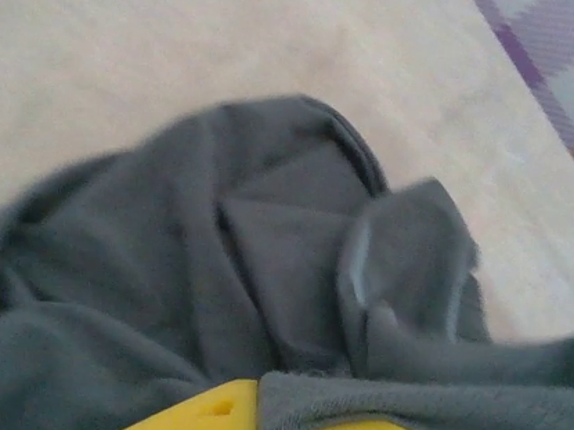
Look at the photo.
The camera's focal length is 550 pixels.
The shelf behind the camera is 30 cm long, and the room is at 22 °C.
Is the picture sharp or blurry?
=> Rather blurry
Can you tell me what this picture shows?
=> A crumpled dark grey piece of fabric lies on a pale surface, with yellow gripper parts at the bottom edge and a purple and white pattern in the top right corner.
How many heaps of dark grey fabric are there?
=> There is one heap of dark grey fabric.
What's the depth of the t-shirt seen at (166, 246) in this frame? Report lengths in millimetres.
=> 296
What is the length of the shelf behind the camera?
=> 30 cm
